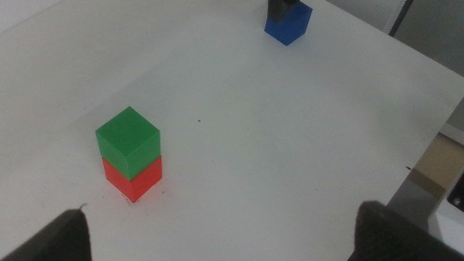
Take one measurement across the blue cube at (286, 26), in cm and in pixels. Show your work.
Real span ≈ 7.1 cm
Endpoints: (270, 35), (311, 14)
Span in the image = sqrt((311 - 270)^2 + (35 - 14)^2) = 46 px
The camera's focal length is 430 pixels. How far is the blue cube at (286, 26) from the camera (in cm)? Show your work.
Distance from the camera = focal length * real span / span in the image = 430 * 7.1 / 46 = 66.4 cm
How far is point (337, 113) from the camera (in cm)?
63.1
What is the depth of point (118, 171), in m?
0.500
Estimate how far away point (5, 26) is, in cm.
69.6
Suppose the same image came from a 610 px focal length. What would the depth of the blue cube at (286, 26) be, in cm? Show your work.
Distance from the camera = focal length * real span / span in the image = 610 * 7.1 / 46 = 94.2 cm
